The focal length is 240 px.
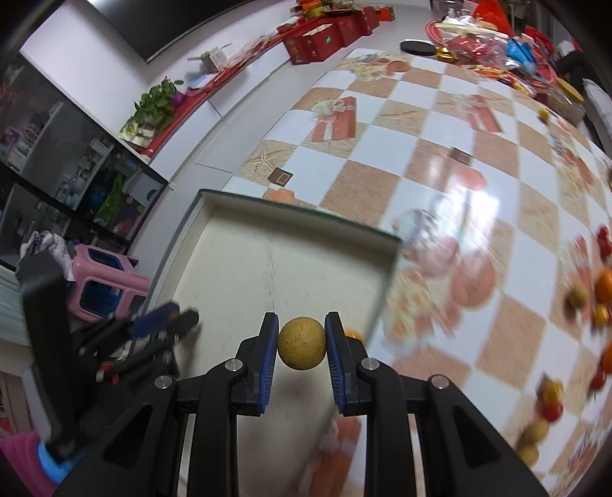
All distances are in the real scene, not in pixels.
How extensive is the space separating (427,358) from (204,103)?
160.2 centimetres

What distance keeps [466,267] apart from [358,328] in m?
0.10

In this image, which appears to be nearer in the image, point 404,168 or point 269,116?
point 404,168

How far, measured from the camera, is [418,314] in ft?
0.54

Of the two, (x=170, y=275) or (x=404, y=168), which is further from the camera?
(x=170, y=275)

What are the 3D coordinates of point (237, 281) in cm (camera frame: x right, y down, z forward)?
(-6.0, 1.9, 21.7)

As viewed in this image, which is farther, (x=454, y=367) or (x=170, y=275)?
(x=170, y=275)

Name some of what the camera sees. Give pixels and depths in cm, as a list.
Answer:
- tan fruit (301, 344): 10.0 cm

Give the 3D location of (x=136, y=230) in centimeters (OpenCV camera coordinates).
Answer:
(-102.8, -19.5, 121.0)

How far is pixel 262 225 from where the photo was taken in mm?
229

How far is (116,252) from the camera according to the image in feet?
3.44

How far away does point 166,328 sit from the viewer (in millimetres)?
162

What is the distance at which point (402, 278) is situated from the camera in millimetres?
178

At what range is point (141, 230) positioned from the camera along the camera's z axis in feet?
4.05

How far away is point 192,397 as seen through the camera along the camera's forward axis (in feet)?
0.20

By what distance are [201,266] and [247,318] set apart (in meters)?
0.08

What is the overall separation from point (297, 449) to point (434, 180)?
27.6 centimetres

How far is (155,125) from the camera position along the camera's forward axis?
1.08m
